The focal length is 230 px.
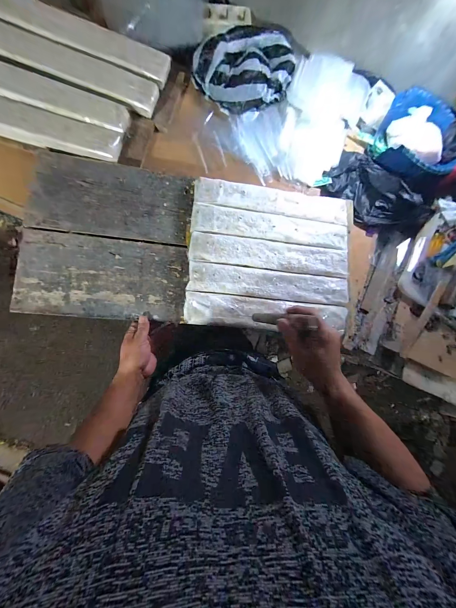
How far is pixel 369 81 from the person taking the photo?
1.964ft

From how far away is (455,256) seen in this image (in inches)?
23.73

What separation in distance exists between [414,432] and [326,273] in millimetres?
1660

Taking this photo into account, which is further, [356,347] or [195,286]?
[356,347]

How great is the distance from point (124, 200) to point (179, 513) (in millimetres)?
552

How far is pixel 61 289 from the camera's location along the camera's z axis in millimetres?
470

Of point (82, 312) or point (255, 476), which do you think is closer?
point (255, 476)

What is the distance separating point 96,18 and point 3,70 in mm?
310

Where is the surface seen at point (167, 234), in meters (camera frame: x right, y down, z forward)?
(-0.138, -0.159, 0.514)

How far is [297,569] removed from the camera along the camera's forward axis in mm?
152

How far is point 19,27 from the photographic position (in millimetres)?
492

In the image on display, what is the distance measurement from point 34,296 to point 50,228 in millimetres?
147

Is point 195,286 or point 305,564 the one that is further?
point 195,286

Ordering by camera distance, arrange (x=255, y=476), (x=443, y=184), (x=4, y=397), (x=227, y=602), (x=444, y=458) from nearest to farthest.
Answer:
(x=227, y=602)
(x=255, y=476)
(x=443, y=184)
(x=4, y=397)
(x=444, y=458)

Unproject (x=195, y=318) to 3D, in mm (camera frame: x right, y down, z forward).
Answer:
(-67, 31, 474)

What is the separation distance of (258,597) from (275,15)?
1033 millimetres

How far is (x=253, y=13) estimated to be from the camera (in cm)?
59.4

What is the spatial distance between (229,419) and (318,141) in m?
0.699

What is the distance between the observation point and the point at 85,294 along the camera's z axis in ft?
1.556

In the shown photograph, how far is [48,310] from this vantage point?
46.5cm

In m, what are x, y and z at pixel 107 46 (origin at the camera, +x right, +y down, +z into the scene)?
(-0.269, -0.577, 0.507)

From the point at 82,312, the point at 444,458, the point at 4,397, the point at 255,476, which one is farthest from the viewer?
the point at 444,458

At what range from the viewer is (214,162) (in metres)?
0.579
